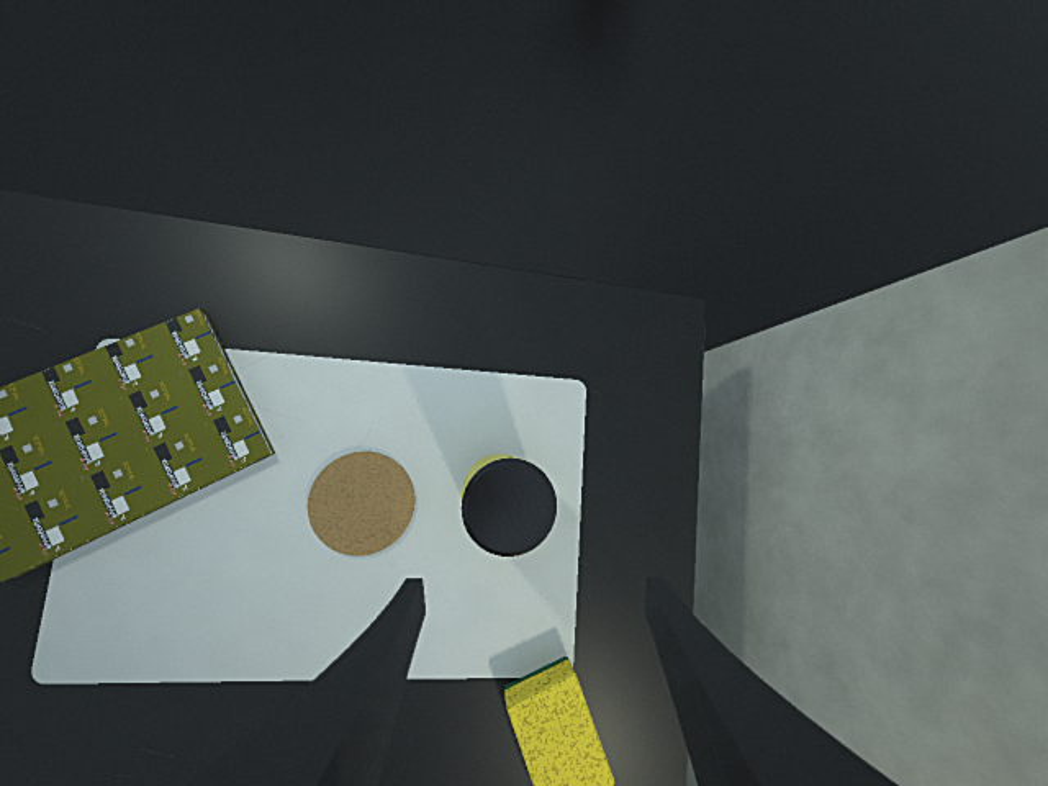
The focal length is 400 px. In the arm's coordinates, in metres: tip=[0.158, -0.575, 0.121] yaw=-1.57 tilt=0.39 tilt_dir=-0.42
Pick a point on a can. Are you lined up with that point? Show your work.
Can: at (508, 505)
Where the gripper would land: (490, 496)
Gap right in the image ≈ 0.013 m
Gap up in the image ≈ -0.007 m
Image right, in the arm's axes = (cos(yaw), sin(yaw)) = (cos(-1.57), sin(-1.57)) = (0.001, -1.000)
Image up, in the arm's axes = (-sin(yaw), cos(yaw)) = (1.000, 0.001)
Move = gap right * image right + gap up * image up = 0.013 * (0.001, -1.000) + (-0.007) * (1.000, 0.001) = (-0.007, -0.013) m
Target = tip + move = (0.158, -0.575) + (-0.007, -0.013) = (0.151, -0.588) m
Distance to move = sqrt((-0.007)^2 + (-0.013)^2) = 0.015 m
Lined up (within 0.02 m)? 0.015 < 0.02, so yes
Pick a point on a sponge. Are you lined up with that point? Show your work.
Sponge: at (555, 727)
Where the gripper would land: (490, 496)
Gap right in the image ≈ 0.063 m
Gap up in the image ≈ -0.218 m
Image right, in the arm's axes = (cos(yaw), sin(yaw)) = (cos(-1.57), sin(-1.57)) = (0.001, -1.000)
Image up, in the arm's axes = (-sin(yaw), cos(yaw)) = (1.000, 0.001)
Move = gap right * image right + gap up * image up = 0.063 * (0.001, -1.000) + (-0.218) * (1.000, 0.001) = (-0.218, -0.063) m
Target = tip + move = (0.158, -0.575) + (-0.218, -0.063) = (-0.060, -0.638) m
Distance to move = sqrt((-0.218)^2 + (-0.063)^2) = 0.227 m
Lined up (within 0.02 m)? 0.227 >= 0.02, so no
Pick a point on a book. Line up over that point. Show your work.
Book: at (118, 438)
Where the gripper would land: (490, 496)
Gap right in the image ≈ -0.326 m
Gap up in the image ≈ 0.048 m
Image right, in the arm's axes = (cos(yaw), sin(yaw)) = (cos(-1.57), sin(-1.57)) = (0.001, -1.000)
Image up, in the arm's axes = (-sin(yaw), cos(yaw)) = (1.000, 0.001)
Move = gap right * image right + gap up * image up = -0.326 * (0.001, -1.000) + 0.048 * (1.000, 0.001) = (0.048, 0.326) m
Target = tip + move = (0.158, -0.575) + (0.048, 0.326) = (0.206, -0.249) m
Distance to move = sqrt(0.048^2 + 0.326^2) = 0.330 m
Lined up before moving (within 0.02 m)? 0.330 >= 0.02, so no
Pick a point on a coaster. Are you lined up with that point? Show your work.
Coaster: at (361, 503)
Where the gripper would land: (490, 496)
Gap right in the image ≈ -0.119 m
Gap up in the image ≈ -0.017 m
Image right, in the arm's axes = (cos(yaw), sin(yaw)) = (cos(-1.57), sin(-1.57)) = (0.001, -1.000)
Image up, in the arm's axes = (-sin(yaw), cos(yaw)) = (1.000, 0.001)
Move = gap right * image right + gap up * image up = -0.119 * (0.001, -1.000) + (-0.017) * (1.000, 0.001) = (-0.017, 0.119) m
Target = tip + move = (0.158, -0.575) + (-0.017, 0.119) = (0.141, -0.456) m
Distance to move = sqrt((-0.017)^2 + 0.119^2) = 0.120 m
Lined up (within 0.02 m)? 0.120 >= 0.02, so no
